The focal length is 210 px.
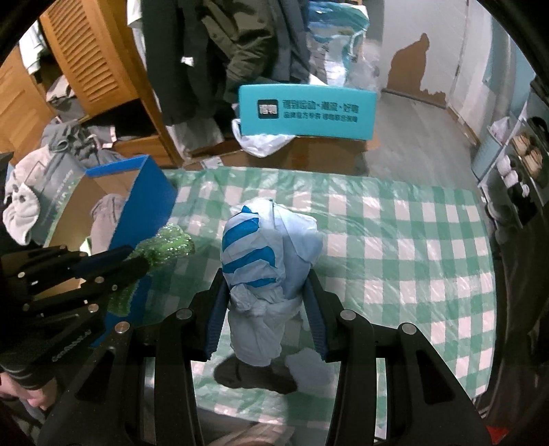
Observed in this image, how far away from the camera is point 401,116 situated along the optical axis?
1.01m

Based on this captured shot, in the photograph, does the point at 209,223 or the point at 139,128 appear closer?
the point at 209,223

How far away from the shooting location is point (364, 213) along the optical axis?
12.66 inches

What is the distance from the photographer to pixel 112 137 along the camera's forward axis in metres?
0.81

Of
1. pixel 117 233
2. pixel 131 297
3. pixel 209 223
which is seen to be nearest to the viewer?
pixel 131 297

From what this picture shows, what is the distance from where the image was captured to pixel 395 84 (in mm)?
1107

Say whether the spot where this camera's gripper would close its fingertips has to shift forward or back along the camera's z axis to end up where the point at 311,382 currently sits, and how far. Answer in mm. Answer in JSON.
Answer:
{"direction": "forward", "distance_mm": 55}

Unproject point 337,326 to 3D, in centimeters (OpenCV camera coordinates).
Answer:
(2.8, 4.1, 7.2)

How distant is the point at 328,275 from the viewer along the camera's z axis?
29.2 centimetres

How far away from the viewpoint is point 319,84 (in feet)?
1.43

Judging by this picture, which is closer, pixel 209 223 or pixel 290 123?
pixel 209 223

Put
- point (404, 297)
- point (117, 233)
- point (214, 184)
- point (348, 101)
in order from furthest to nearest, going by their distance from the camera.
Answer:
point (348, 101)
point (214, 184)
point (404, 297)
point (117, 233)

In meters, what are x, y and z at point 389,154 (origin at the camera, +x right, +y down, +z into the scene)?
(0.599, -0.326, 0.861)

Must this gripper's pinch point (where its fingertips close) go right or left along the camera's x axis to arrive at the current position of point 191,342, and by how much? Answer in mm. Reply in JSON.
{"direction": "left", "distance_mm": 29}

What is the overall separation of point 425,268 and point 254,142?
1.562ft

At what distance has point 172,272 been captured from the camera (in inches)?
11.64

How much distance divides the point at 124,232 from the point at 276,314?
9.88 inches

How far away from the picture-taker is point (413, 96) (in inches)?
44.20

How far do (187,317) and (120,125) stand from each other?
1236 millimetres

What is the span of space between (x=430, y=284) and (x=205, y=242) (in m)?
0.37

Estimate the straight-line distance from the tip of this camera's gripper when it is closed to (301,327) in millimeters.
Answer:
174

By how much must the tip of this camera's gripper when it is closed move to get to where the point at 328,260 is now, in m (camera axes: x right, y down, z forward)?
(0.093, 0.021, 0.172)

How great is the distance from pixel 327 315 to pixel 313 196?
0.28m

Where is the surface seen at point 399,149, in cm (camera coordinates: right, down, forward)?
(68.2, -36.9, 87.5)

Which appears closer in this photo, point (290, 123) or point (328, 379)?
point (328, 379)

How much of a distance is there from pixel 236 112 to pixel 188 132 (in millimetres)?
246

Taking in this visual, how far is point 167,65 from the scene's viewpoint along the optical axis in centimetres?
42.8
